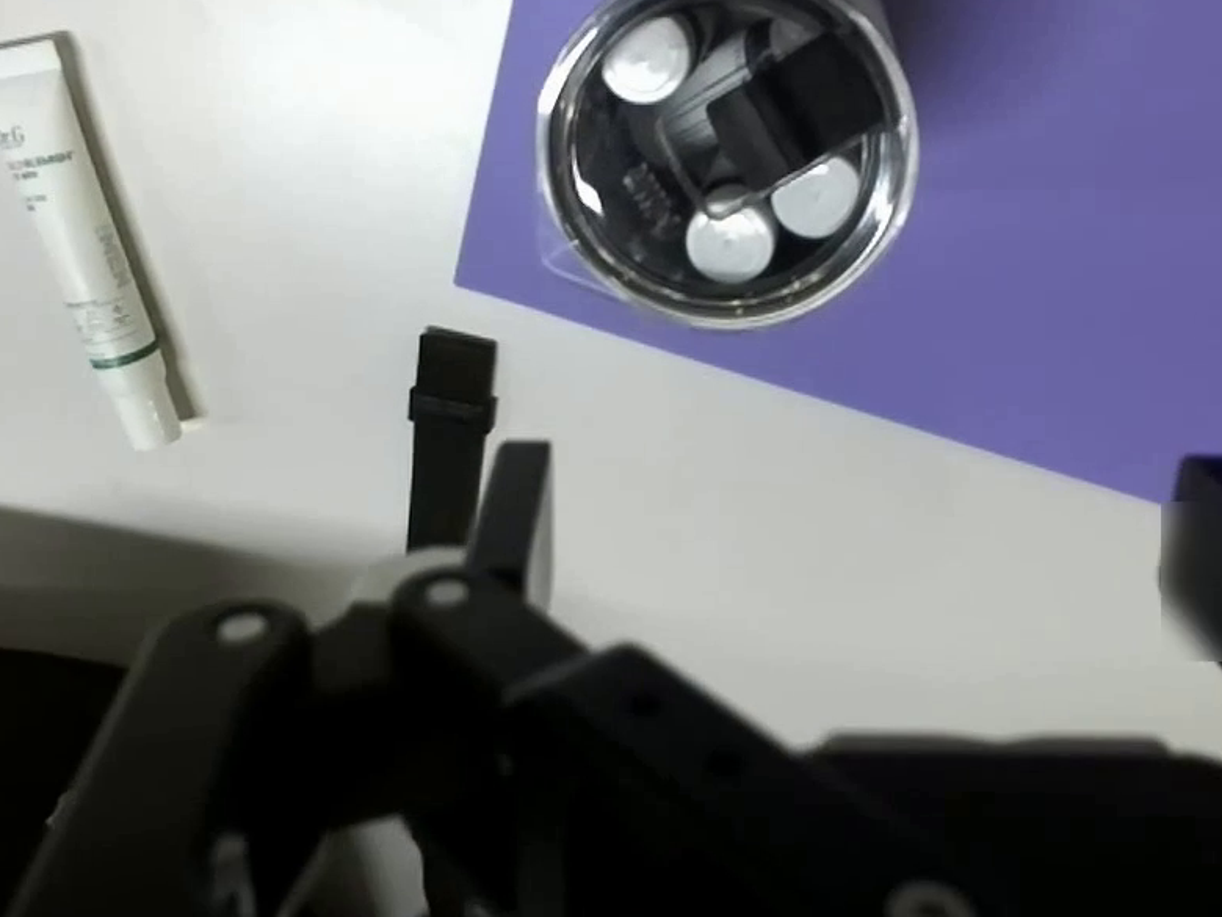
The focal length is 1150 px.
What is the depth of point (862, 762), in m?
0.096
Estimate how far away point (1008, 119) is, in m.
0.342
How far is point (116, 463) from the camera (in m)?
0.448
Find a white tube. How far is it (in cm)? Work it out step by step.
Pixel: (74, 245)
Edges: (6, 47), (145, 448)
Span in pixels = √((145 - 6)² + (448 - 47)²) = 424 px
Physical span ≈ 14.3 cm
Distance from the camera = focal length × physical span / span in pixels = 1150 × 14.3 / 424 = 38.8 cm
